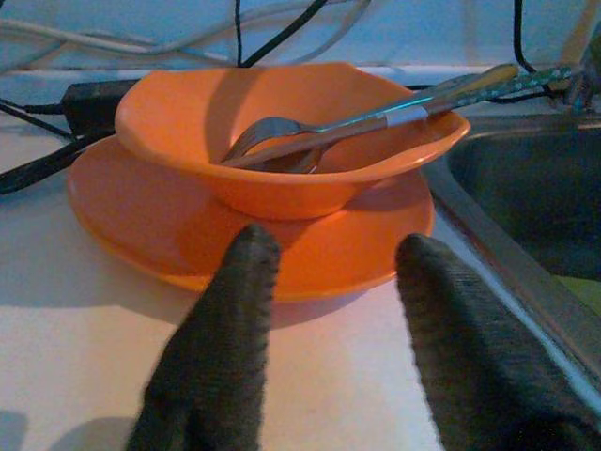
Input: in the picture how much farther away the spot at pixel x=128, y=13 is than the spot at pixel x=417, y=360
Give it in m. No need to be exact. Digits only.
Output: 0.25
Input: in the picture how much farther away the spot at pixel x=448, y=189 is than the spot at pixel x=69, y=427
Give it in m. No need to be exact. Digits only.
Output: 0.14
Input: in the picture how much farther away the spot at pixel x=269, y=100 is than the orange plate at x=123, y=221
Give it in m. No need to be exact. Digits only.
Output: 0.08
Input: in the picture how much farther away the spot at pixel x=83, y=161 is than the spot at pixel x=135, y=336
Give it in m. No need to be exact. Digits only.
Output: 0.08
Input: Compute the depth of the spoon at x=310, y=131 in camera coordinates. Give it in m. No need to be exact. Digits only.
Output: 0.23
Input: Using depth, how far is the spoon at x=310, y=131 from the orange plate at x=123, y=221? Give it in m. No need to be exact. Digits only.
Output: 0.12
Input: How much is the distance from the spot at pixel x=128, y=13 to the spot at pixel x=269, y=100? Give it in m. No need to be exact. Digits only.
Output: 0.17
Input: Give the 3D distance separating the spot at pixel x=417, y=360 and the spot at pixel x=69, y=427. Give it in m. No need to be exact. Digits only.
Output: 0.12
